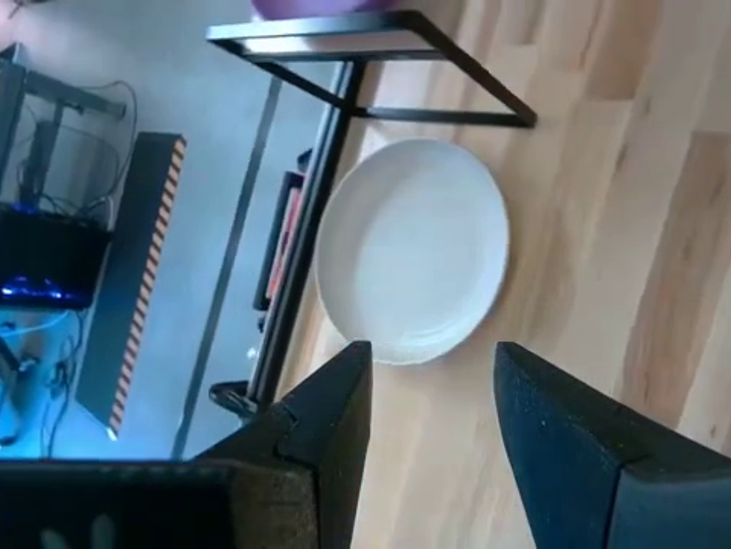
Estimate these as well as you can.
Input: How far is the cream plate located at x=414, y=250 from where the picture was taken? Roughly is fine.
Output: It's roughly 18 in from the lens.
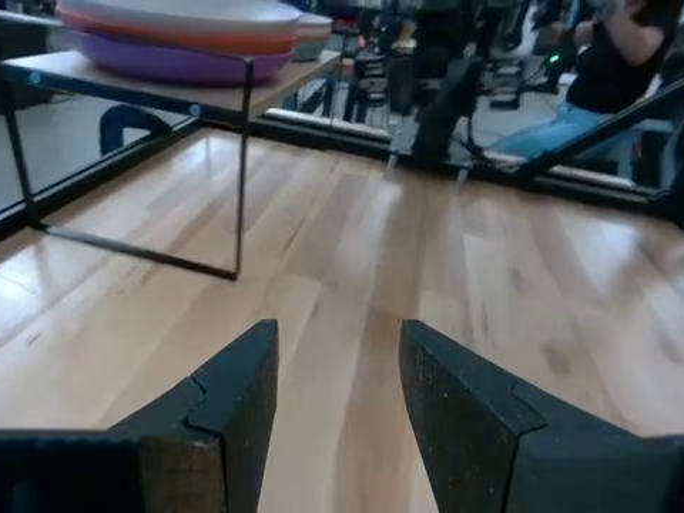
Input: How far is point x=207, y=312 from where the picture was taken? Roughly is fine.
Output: It's roughly 14 in from the lens.
